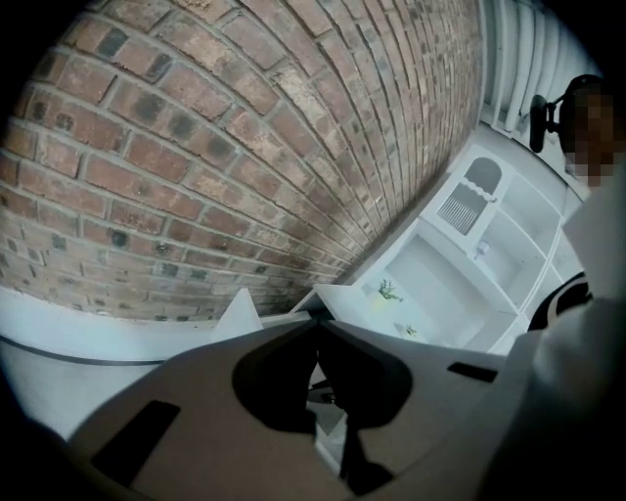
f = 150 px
<question>does the point at <360, 210> exceed 0.8 metres in distance from the camera
True or false?</question>
<answer>false</answer>
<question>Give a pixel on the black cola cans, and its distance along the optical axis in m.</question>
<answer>I don't see the black cola cans anywhere in the frame.</answer>
<question>Find a brick wall and give the pixel.</question>
<answer><197, 148></answer>
